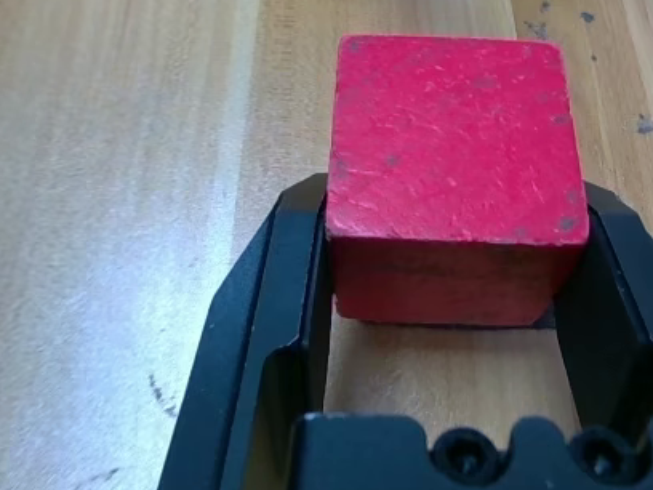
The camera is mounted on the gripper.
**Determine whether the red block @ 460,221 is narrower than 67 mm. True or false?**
true

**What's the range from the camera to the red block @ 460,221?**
0.094 m

